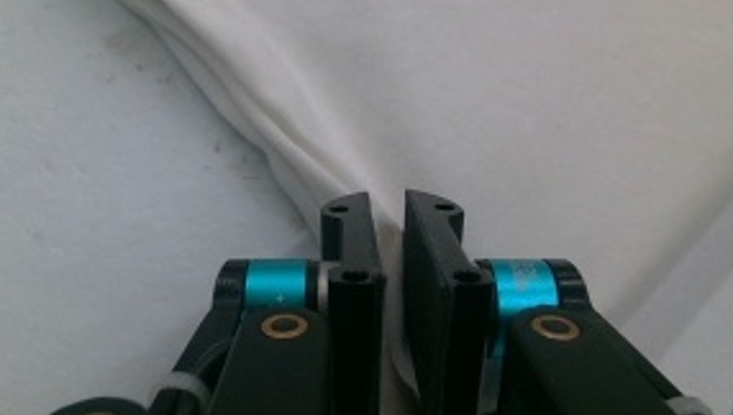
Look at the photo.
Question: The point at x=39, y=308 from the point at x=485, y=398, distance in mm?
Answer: 84 millimeters

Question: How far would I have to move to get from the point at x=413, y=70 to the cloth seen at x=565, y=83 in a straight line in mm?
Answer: 39 millimeters

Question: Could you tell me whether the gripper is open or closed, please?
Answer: The gripper is slightly open, with a narrow gap between its jaws.

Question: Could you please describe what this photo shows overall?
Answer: A black robotic gripper with shiny blue parts reaches in from the bottom of the view. Beyond it, a piece of white fabric with a folded, wrinkled edge lies on a pale surface. The pale surface has a few dark smudges on the left.

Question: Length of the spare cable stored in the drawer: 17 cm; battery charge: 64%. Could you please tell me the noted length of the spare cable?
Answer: The spare cable is noted as 17 cm long.

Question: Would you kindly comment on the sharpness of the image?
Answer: The image is somewhat soft and low in detail.

